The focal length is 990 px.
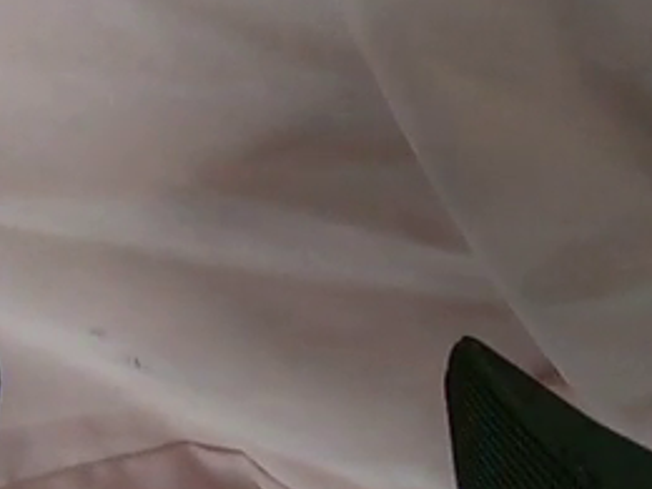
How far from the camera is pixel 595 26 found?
17.4 centimetres

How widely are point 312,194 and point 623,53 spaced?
6.9 centimetres

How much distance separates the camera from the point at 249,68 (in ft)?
0.644

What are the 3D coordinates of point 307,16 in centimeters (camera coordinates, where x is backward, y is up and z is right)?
(-18.8, 4.4, -0.4)

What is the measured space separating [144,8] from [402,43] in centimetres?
5.1

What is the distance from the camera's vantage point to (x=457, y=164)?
0.624 feet

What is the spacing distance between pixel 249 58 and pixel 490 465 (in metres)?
0.103

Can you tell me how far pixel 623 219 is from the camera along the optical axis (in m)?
0.190

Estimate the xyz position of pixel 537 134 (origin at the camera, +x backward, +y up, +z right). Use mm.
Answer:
(-186, 21, 39)

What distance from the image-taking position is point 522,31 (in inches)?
7.01

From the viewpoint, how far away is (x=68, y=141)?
212mm

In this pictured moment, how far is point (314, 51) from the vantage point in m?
0.192

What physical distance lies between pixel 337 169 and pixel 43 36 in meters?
0.067

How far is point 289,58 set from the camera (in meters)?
0.194

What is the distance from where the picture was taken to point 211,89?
20.0 cm

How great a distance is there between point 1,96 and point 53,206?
0.028 metres

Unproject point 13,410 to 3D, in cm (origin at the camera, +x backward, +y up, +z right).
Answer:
(-24.7, -4.2, -8.0)
